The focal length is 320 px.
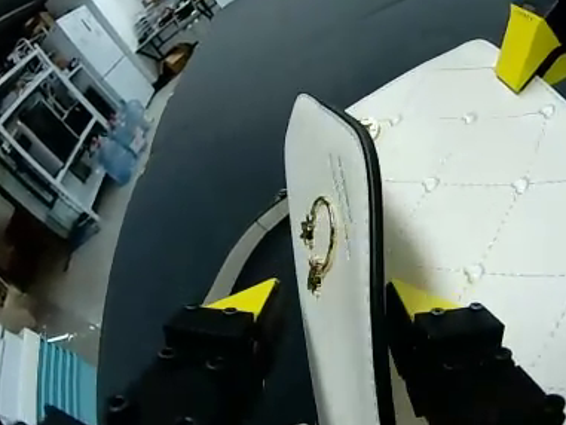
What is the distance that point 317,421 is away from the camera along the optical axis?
14.0cm

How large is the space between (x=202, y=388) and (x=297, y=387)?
0.10 metres

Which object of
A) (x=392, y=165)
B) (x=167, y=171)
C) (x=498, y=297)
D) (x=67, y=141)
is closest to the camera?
(x=498, y=297)

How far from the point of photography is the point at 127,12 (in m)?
4.47

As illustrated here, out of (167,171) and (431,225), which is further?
(167,171)

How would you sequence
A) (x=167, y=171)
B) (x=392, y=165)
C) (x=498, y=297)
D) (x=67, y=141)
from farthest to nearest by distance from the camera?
(x=67, y=141) → (x=167, y=171) → (x=392, y=165) → (x=498, y=297)

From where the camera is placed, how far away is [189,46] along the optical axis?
4567mm

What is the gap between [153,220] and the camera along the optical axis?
357 mm

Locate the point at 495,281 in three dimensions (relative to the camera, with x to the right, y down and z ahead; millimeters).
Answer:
(71, 26, 88)

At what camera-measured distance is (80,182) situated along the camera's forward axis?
10.242ft

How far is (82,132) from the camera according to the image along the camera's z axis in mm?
3130

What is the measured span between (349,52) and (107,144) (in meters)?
3.16

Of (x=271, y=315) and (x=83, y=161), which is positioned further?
(x=83, y=161)

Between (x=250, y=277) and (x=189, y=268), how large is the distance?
0.08 metres

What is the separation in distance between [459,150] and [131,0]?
6436mm

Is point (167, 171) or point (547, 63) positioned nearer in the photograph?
point (547, 63)

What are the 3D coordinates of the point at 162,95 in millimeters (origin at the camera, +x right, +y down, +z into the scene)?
(-1852, -1660, 4234)

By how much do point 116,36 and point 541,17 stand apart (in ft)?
18.55

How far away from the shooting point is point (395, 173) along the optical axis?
0.14m

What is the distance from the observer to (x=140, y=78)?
441.1 centimetres

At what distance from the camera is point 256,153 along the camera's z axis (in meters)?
0.31

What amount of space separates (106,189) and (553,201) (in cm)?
395.1

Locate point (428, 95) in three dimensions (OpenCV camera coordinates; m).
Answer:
(0.077, -0.062, 0.147)
